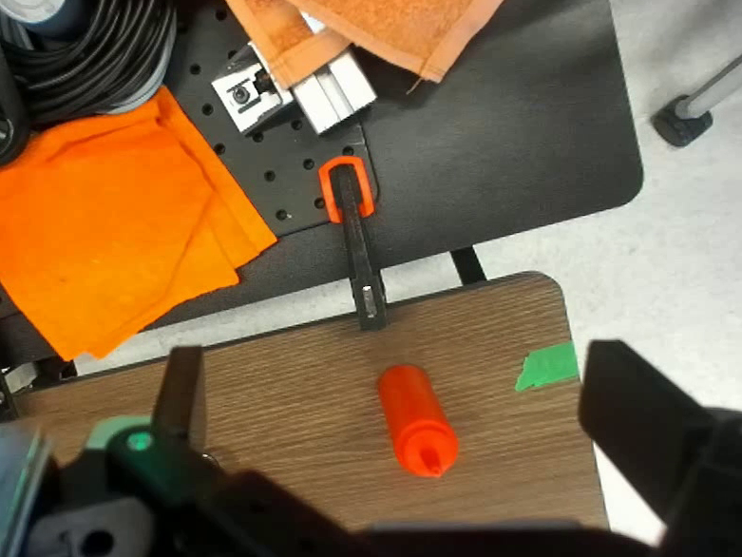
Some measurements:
Does the upright red squeeze bottle measure wider than 0.08 m across?
=> no
Work out how far the upright red squeeze bottle is from the camera's viewpoint.
=> 0.389 m
